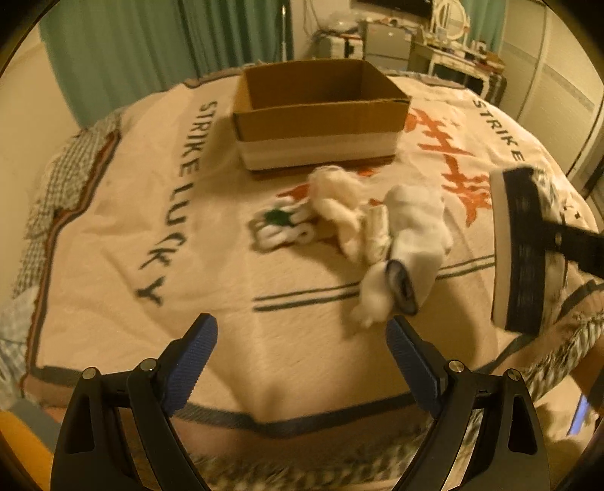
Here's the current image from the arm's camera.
farther object (the spot at column 406, row 412 | the spot at column 467, row 300) - The spot at column 467, row 300.
depth at the spot at column 307, row 276 - 225 millimetres.
the spot at column 192, row 70 vs the spot at column 251, row 224 depth delta - 1144 millimetres.
Euclidean distance the spot at column 487, row 173 to the spot at column 406, row 412 - 401 millimetres.
camera-to-spot at column 487, row 173 distance - 299 millimetres.
